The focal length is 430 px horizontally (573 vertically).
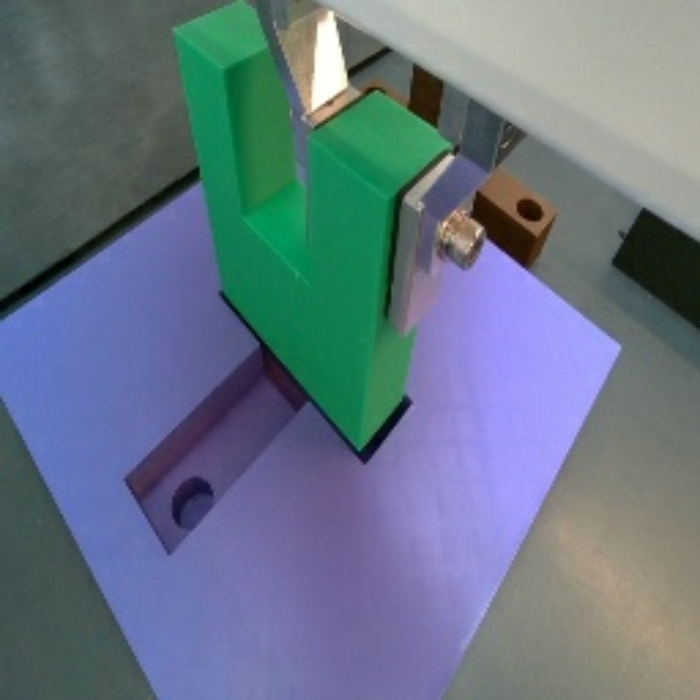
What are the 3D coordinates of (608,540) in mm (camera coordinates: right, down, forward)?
(144, 76, 229)

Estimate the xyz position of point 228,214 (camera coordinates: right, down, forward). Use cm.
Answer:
(-4.9, -4.5, 18.4)

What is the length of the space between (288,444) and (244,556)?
0.04 metres

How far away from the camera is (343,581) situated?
0.16 metres

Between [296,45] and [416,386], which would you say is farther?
[416,386]

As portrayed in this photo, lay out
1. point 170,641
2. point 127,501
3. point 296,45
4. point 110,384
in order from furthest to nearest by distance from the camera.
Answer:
point 110,384 → point 127,501 → point 170,641 → point 296,45

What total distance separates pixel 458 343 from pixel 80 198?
26.6cm

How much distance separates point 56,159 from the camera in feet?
0.94

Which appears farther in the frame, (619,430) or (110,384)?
(619,430)

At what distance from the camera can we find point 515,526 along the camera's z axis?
0.577 ft

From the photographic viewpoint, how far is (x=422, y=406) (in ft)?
0.66

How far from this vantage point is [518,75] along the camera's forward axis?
2.60 inches

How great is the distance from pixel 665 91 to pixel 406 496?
5.70 inches

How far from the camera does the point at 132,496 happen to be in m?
0.17

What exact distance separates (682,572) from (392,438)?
169 millimetres

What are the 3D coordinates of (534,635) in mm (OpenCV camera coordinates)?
(94, 103, 207)

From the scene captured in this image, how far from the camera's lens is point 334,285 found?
0.477 ft

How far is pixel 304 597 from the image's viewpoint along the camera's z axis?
0.527 feet

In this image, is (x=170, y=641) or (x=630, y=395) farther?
(x=630, y=395)

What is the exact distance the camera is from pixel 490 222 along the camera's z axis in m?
0.31

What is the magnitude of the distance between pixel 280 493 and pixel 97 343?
10.8 centimetres

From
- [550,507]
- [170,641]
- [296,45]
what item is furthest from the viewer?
[550,507]
